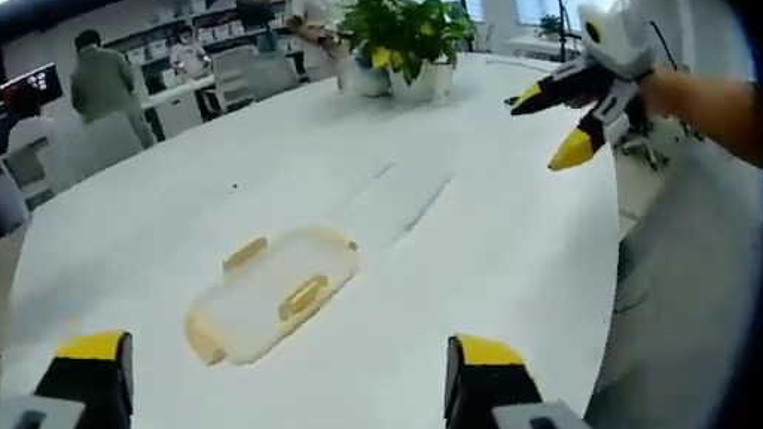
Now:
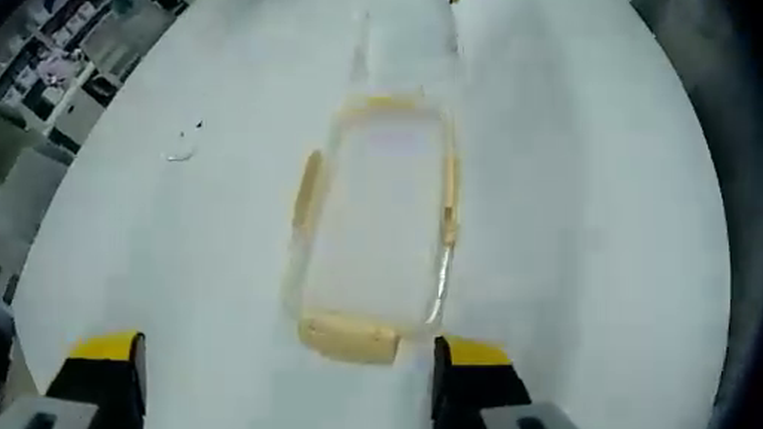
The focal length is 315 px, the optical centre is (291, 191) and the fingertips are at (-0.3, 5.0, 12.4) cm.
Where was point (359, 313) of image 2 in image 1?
[221, 332]
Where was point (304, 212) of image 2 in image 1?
[232, 265]
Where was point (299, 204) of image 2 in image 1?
[231, 260]
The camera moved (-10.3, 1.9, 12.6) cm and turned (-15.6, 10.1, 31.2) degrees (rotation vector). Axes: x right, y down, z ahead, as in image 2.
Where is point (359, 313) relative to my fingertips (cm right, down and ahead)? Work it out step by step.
Match in image 1: (221, 332)
Lens distortion: small
Corrected for the turn = (221, 332) rotated by (15.6, -10.1, -31.2) degrees = (230, 273)
Disparity in x = 230 - 359 = -129 px
Pixels from centre = 230 - 291 = -61 px
Depth = (focal length * move right - pixels from centre * move ahead) / disparity = (315 * (-10.3) - (-61) * 12.6) / (-129) = (-3244.5 - (-768.6)) / (-129) = -2475.9 / (-129) = 19.2 cm
Right of the camera ~ 4.5 cm
Down from the camera ~ 8.0 cm
From the fingertips = (right, down, depth) - fingertips = (4.5, 8.0, 19.2) - (-0.3, 5.0, 12.4) = (4.8, 3.0, 6.8) cm
If I closed now, would that point be between the fingertips? no
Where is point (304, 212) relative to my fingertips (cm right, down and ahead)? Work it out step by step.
Match in image 1: (232, 265)
Lens distortion: small
Corrected for the turn = (232, 265) rotated by (15.6, -10.1, -31.2) degrees = (203, 218)
Disparity in x = 203 - 304 = -101 px
Pixels from centre = 203 - 291 = -88 px
Depth = (focal length * move right - pixels from centre * move ahead) / disparity = (315 * (-10.3) - (-88) * 12.6) / (-101) = (-3244.5 - (-1108.8)) / (-101) = -2135.7 / (-101) = 21.1 cm
Right of the camera = (x - centre x) * depth / focal length = (304 - 291) * 21.1 / 315 = 0.9 cm
Down from the camera = (y - centre y) * depth / focal length = (212 - 191) * 21.1 / 315 = 1.4 cm
From the fingertips = (right, down, depth) - fingertips = (0.9, 1.4, 21.1) - (-0.3, 5.0, 12.4) = (1.2, -3.6, 8.7) cm
If I closed now, would that point be between the fingertips? no
